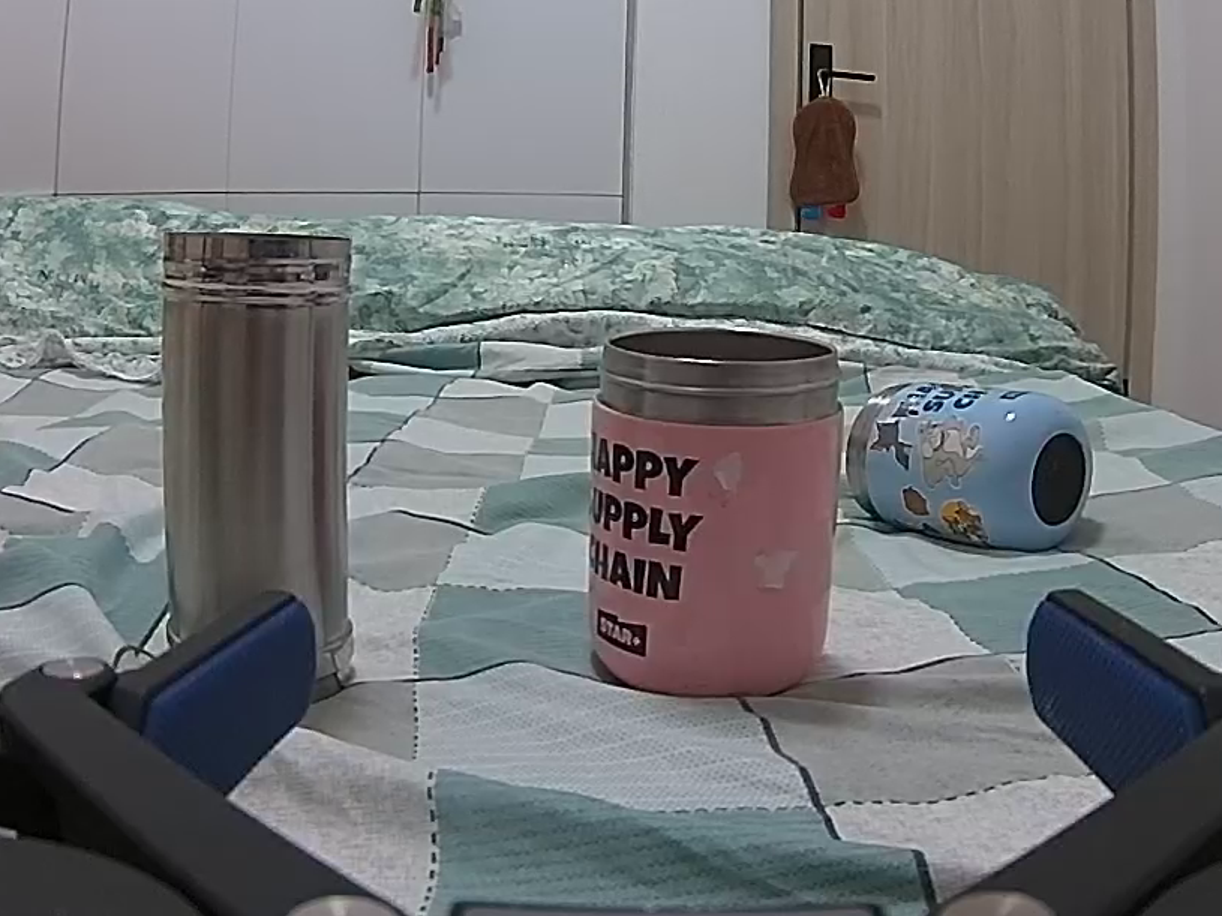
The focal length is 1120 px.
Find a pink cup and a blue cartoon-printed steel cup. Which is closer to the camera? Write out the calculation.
Pink cup: pixel (717, 431), depth: about 32.7 cm
Blue cartoon-printed steel cup: pixel (966, 463), depth: about 52.1 cm
Depths: 32.7 < 52.1
Closer: pink cup
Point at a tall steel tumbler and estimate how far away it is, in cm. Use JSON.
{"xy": [249, 302], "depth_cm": 31.6}
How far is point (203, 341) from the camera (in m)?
0.313
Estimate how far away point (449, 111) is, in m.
2.292
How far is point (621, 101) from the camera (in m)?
2.324
